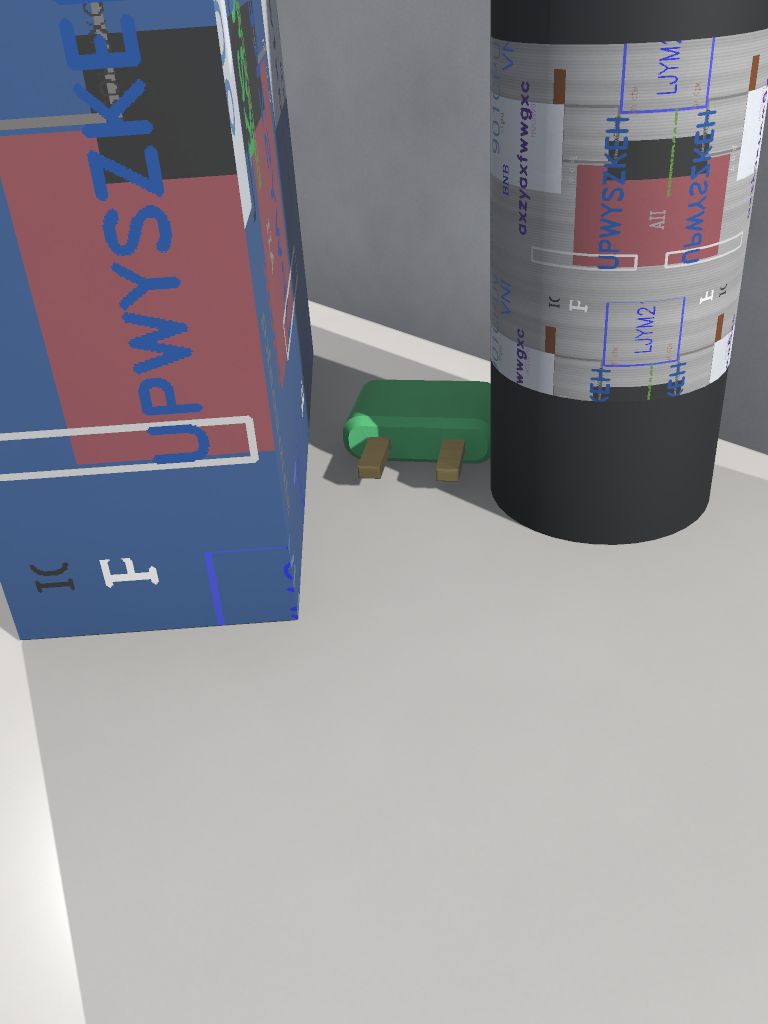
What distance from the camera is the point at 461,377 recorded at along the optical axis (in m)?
0.332

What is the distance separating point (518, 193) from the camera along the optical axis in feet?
0.677

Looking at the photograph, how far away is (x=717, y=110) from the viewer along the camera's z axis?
0.187 m

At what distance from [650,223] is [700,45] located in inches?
1.33

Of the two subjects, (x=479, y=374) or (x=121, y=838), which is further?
(x=479, y=374)

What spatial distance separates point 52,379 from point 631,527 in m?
0.141

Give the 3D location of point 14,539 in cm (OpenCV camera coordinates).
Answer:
(-8.0, 0.6, 20.4)

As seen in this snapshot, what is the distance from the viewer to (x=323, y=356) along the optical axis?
1.167ft

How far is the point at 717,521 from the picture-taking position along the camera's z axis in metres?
0.245

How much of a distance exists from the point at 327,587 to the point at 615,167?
0.115 meters

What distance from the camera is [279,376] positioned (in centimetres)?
21.7

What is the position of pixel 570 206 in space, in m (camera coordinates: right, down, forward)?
(0.039, -0.065, 0.198)

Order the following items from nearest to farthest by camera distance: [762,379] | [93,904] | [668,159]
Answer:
[93,904] → [668,159] → [762,379]

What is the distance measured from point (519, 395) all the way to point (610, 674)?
0.072 m

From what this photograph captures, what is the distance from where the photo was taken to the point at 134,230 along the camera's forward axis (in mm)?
171

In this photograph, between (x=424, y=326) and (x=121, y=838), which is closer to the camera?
(x=121, y=838)

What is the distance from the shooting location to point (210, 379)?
7.34 inches
